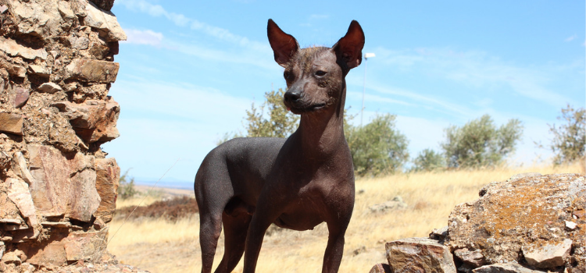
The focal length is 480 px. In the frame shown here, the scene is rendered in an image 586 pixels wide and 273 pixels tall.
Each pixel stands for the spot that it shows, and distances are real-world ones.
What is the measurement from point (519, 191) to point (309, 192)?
5.74 feet

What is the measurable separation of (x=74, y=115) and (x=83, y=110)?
0.34 feet

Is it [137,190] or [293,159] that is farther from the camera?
[137,190]

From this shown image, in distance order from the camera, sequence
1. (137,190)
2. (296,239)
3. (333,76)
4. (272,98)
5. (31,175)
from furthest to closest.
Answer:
1. (137,190)
2. (272,98)
3. (296,239)
4. (31,175)
5. (333,76)

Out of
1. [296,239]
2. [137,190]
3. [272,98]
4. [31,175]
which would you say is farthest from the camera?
[137,190]

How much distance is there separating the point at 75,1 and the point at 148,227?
972 centimetres

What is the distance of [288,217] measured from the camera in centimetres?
404

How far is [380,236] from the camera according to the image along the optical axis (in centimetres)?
933

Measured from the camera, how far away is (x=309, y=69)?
3.52 m

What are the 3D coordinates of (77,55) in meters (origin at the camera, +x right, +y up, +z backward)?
(-2.15, 0.81, -4.82)

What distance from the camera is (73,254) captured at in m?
4.67

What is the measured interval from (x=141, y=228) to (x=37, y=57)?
32.2 ft

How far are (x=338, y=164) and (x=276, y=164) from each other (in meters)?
0.52

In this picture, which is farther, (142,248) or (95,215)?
(142,248)

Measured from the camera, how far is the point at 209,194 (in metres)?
4.54

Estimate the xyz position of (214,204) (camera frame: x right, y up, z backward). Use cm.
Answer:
(-73, -64, -450)

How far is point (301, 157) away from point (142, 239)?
31.2 ft

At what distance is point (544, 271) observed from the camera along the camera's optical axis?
3.37 meters

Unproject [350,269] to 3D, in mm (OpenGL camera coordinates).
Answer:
(824, -1911, -6930)

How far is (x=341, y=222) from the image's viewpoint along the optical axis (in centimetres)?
387

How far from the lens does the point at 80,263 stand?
15.4ft

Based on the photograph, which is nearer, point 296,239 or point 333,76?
point 333,76

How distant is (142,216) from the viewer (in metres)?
15.3
